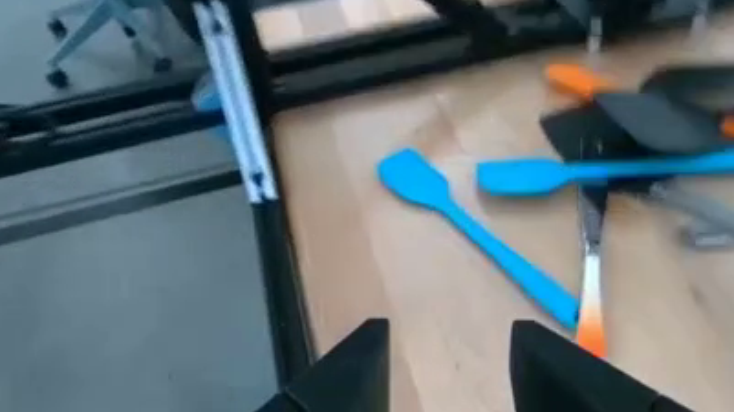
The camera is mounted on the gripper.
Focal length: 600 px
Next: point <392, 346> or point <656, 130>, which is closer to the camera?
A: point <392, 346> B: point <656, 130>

A

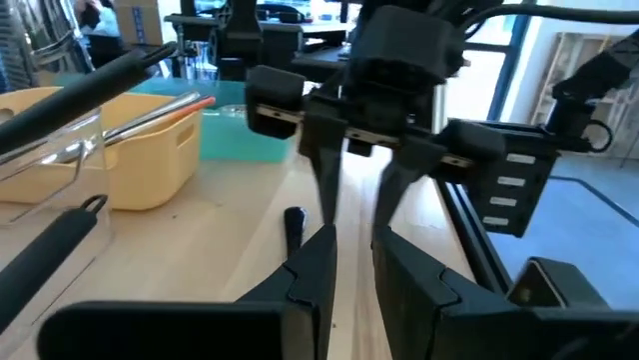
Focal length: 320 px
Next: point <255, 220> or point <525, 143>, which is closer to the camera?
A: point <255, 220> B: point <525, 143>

A

